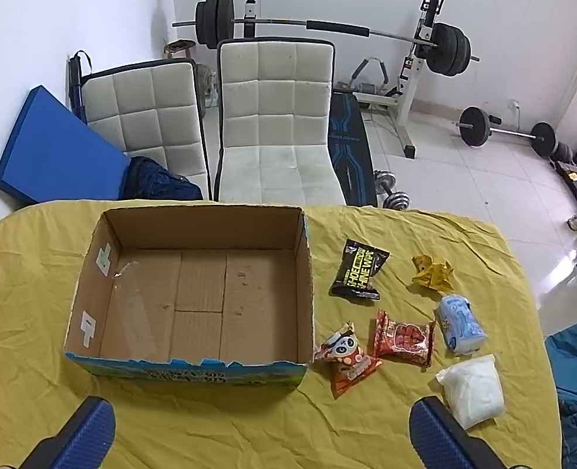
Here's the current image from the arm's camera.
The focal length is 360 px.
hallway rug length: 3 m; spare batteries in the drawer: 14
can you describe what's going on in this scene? an open, empty cardboard box sits on a covered table with a handful of small packets to its right. behind the table there are two padded chairs, and some weightlifting gear is set up on a tiled floor. two dark gripper parts poke in at the bottom of the view.
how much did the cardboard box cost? can't tell from the photo
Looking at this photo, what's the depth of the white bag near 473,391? 495 mm
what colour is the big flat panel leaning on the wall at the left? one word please blue
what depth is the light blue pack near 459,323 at 573 mm
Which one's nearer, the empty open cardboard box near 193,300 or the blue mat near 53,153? the empty open cardboard box
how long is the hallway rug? 3 m
